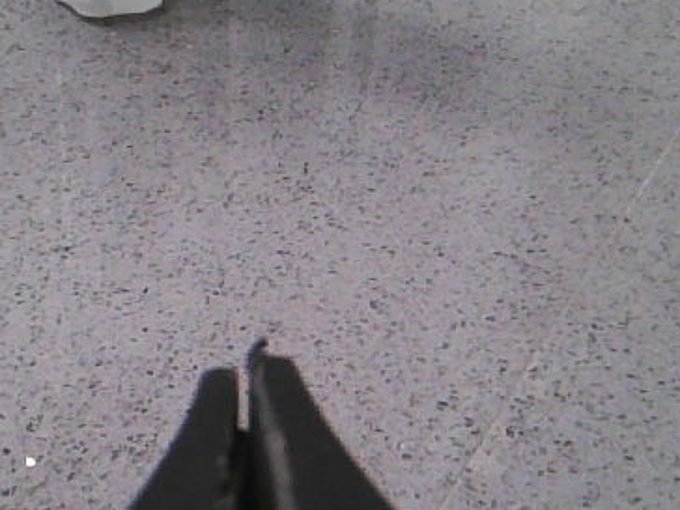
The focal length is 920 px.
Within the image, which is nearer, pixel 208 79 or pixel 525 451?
pixel 525 451

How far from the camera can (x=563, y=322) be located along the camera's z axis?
350 millimetres

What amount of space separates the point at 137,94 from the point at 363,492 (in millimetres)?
358

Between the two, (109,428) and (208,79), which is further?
(208,79)

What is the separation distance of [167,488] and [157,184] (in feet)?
0.992

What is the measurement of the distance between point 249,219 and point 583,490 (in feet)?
0.505

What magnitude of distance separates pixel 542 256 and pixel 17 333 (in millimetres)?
201

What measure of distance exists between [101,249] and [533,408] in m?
0.165

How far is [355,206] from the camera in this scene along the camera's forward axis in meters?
0.380

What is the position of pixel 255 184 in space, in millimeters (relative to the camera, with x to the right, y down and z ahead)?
(-35, -30, 383)

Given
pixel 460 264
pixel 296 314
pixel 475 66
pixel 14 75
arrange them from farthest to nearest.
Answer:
pixel 475 66
pixel 14 75
pixel 460 264
pixel 296 314

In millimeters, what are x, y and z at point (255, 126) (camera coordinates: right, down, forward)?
(-38, -58, 410)

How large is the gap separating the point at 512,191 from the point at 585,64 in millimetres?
111

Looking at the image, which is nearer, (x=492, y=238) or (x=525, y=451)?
(x=525, y=451)

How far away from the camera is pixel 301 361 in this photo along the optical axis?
323 millimetres

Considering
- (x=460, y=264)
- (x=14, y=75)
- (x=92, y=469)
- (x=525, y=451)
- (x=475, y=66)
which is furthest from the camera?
(x=475, y=66)

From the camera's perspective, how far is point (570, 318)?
0.352m

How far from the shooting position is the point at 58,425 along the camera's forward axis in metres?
0.294

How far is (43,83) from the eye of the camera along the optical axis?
415 mm

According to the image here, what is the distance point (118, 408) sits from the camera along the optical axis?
0.301 metres

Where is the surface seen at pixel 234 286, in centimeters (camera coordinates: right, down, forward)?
(-3.9, 1.2, 34.2)

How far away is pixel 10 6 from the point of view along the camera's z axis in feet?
1.499

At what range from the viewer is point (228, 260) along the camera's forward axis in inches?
13.84
